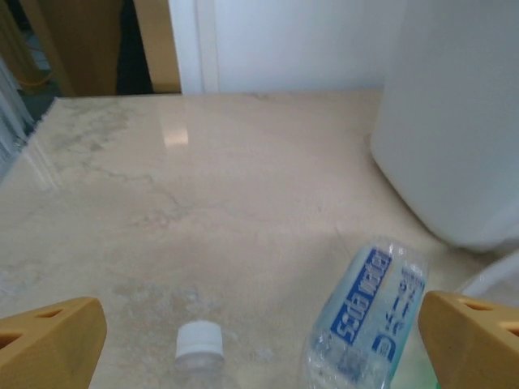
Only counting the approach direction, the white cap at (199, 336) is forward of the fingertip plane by 10.0 centimetres.
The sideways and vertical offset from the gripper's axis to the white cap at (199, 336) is 4.6 centimetres left and 13.5 centimetres down.
